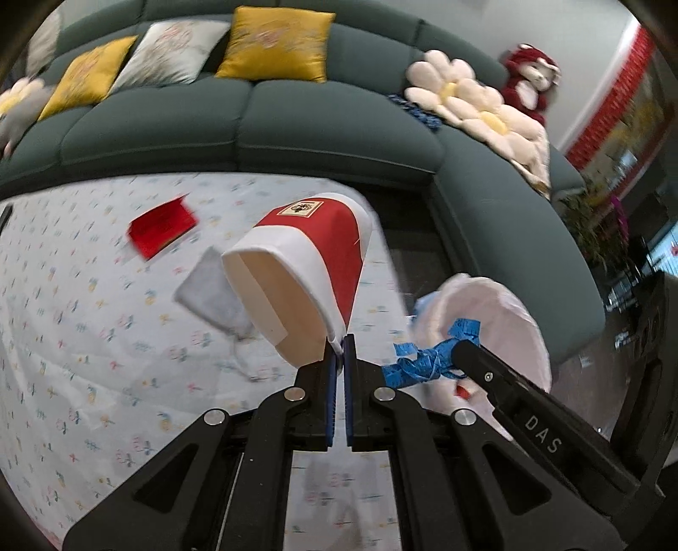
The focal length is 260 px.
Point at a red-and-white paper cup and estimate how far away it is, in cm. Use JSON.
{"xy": [295, 268], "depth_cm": 9.6}
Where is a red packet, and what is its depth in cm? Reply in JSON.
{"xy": [165, 222], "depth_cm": 28.7}
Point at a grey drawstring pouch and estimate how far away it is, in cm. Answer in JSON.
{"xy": [206, 293], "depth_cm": 26.5}
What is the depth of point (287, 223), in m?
0.11
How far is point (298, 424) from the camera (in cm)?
7.0
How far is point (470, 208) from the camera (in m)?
0.70
